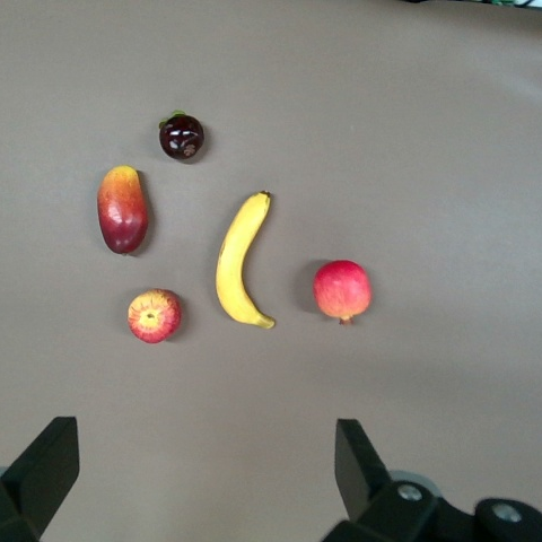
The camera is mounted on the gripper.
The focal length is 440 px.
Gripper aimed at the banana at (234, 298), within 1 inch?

Yes.

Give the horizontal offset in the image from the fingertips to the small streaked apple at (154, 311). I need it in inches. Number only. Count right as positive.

-4

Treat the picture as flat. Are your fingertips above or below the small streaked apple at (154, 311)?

Below.

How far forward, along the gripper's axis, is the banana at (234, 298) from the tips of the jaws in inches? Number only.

17

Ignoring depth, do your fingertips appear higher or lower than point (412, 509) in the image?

Higher.

